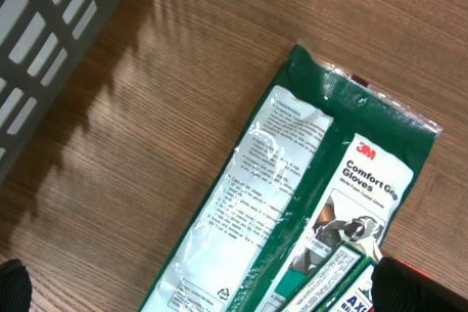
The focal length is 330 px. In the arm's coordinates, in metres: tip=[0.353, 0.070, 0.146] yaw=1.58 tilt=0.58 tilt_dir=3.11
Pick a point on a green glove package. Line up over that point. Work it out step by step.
Green glove package: pixel (315, 183)
Spot straight below the gripper: (196, 232)
Error right in the image ≈ 0.085 m
Error up in the image ≈ 0.035 m
Image right, in the arm's axes = (cos(yaw), sin(yaw)) = (cos(1.58), sin(1.58)) = (-0.009, 1.000)
Image up, in the arm's axes = (-sin(yaw), cos(yaw)) = (-1.000, -0.009)
Move = error right · image right + error up · image up = 0.085 · (-0.009, 1.000) + 0.035 · (-1.000, -0.009) = (-0.036, 0.085) m
Goal = tip + move = (0.353, 0.070) + (-0.036, 0.085) = (0.317, 0.155) m
Length of the move = √((-0.036)² + 0.085²) = 0.092 m
Lined up before the move (within 0.02 m)? 0.092 ≥ 0.02, so no
